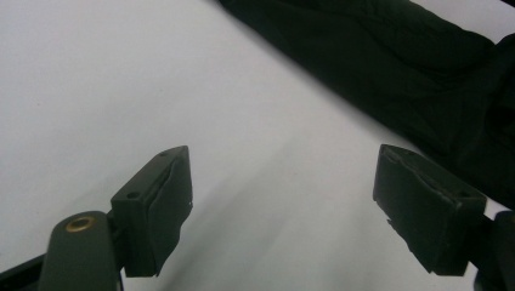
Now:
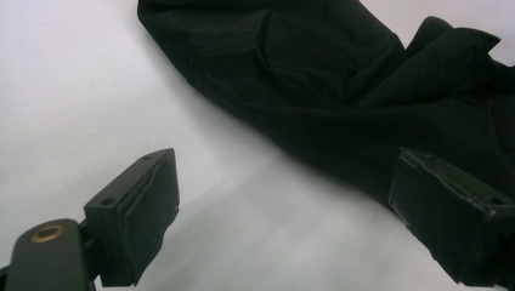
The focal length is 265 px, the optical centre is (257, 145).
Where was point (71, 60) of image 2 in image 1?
out of view
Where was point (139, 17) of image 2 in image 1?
out of view
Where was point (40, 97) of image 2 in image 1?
out of view
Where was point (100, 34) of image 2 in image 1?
out of view
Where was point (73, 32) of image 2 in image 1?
out of view
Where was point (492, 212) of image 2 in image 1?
on the gripper
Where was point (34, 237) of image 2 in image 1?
on the gripper
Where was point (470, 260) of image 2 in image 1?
on the gripper
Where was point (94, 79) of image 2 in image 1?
out of view
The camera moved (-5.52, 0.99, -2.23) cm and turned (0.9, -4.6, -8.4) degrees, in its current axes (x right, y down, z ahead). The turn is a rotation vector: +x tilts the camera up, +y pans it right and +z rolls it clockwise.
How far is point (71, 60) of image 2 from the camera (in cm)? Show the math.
Match in image 1: out of view, so can't triangulate
Depth: about 15.7 cm
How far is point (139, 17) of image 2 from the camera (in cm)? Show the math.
Match in image 1: out of view, so can't triangulate
Depth: about 18.1 cm
